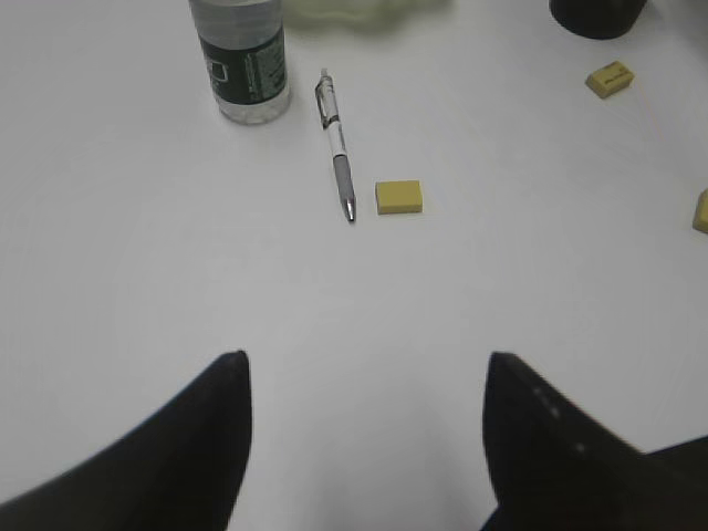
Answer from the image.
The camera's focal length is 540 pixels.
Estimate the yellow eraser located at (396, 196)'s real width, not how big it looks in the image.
Approx. 0.023 metres
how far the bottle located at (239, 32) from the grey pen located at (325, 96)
Approx. 0.099 metres
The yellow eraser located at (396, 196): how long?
Approx. 0.032 metres
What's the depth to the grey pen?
Approx. 0.433 metres
